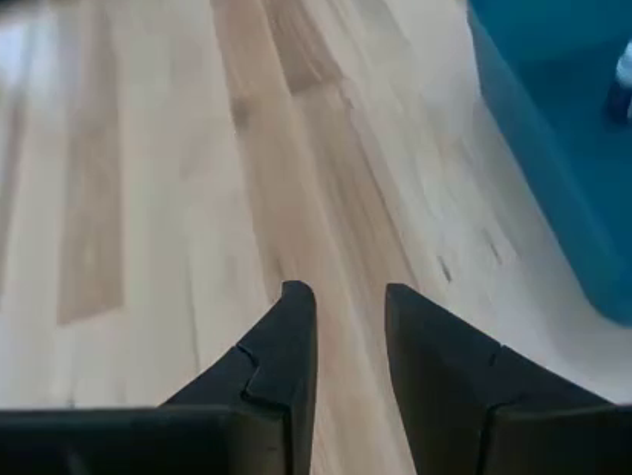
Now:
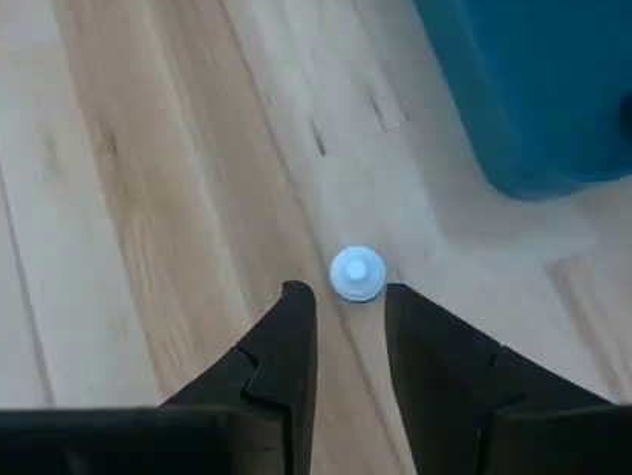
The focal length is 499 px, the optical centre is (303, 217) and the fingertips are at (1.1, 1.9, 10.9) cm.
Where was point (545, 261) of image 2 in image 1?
out of view
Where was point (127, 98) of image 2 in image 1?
[292, 234]
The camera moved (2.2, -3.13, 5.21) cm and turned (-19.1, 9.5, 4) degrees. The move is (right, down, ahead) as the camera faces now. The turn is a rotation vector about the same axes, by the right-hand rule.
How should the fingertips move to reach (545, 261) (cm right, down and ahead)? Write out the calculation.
Same point in image 1: out of view, so can't triangulate
Depth by eye: about 18.2 cm
Right of the camera = (x - centre x) * depth / focal length = (545 - 303) * 18.2 / 499 = 8.8 cm
Down from the camera = (y - centre y) * depth / focal length = (261 - 217) * 18.2 / 499 = 1.6 cm
From the fingertips = (right, down, depth) - fingertips = (8.8, 1.6, 18.2) - (1.1, 1.9, 10.9) = (7.7, -0.3, 7.3) cm
If I closed now, would that point be between the fingertips? no
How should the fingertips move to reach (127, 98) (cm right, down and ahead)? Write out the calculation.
Same point in image 1: (292, 234)
Lens distortion: small
With the camera's turn undone = (292, 234) rotated by (19.1, -9.5, -4) degrees = (200, 65)
Disparity in x = 200 - 127 = 73 px
Pixels from centre = 200 - 303 = -103 px
Depth = (focal length * move right - pixels from centre * move ahead) / disparity = (499 * 2.2 - (-103) * 5.21) / 73 = (1097.8 - (-536.63)) / 73 = 1634.43 / 73 = 22.4 cm
Right of the camera = (x - centre x) * depth / focal length = (127 - 303) * 22.4 / 499 = -7.9 cm
Down from the camera = (y - centre y) * depth / focal length = (98 - 217) * 22.4 / 499 = -5.3 cm
From the fingertips = (right, down, depth) - fingertips = (-7.9, -5.3, 22.4) - (1.1, 1.9, 10.9) = (-9.0, -7.2, 11.5) cm
If I closed now, would that point be between the fingertips? no
